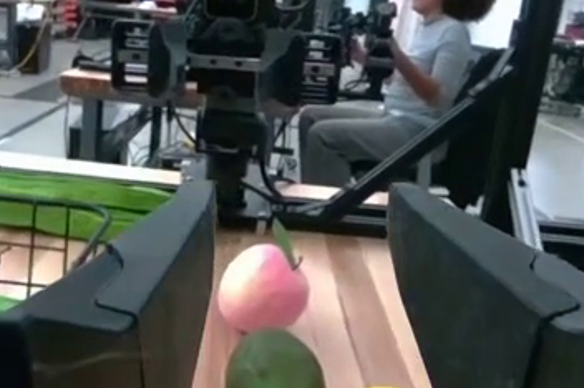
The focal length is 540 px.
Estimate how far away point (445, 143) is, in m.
0.748
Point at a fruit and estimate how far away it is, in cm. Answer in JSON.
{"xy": [276, 378], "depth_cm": 34.7}
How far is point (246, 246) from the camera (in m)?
0.648
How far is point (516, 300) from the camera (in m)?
0.062
